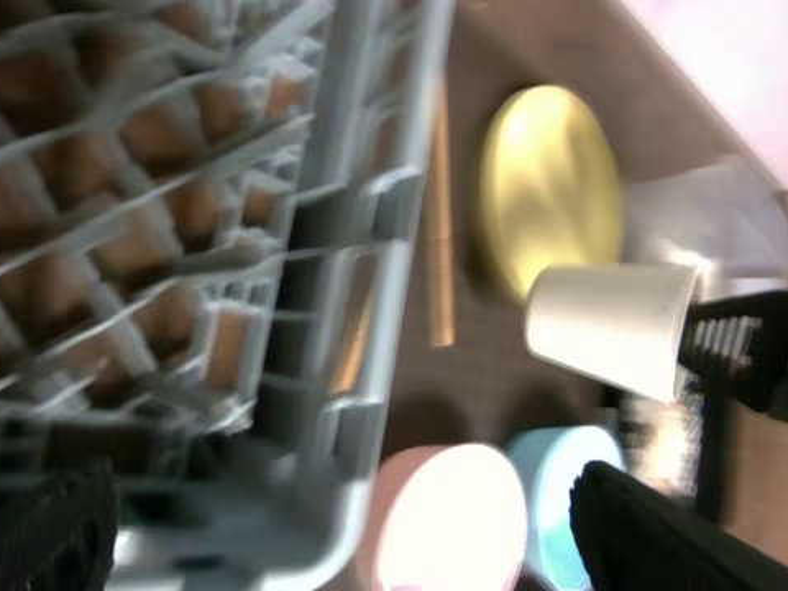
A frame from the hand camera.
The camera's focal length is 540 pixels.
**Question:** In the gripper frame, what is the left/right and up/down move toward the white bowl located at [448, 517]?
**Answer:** Right 6.1 centimeters, down 18.4 centimeters

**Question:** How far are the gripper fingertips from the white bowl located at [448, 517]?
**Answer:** ~24.8 centimeters

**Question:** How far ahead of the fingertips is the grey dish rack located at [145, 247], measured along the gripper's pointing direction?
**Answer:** ~15.5 centimeters

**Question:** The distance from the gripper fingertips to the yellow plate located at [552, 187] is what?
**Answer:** ~41.5 centimeters

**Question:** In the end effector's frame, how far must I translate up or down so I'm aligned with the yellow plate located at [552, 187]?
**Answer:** Down 4.3 centimeters

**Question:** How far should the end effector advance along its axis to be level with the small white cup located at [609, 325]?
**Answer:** ~17.2 centimeters

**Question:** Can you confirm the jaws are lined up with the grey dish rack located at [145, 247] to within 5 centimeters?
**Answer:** Nope

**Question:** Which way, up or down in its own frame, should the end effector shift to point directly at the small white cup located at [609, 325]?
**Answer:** Down

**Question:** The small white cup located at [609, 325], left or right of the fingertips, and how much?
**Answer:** Right 13.7 centimeters

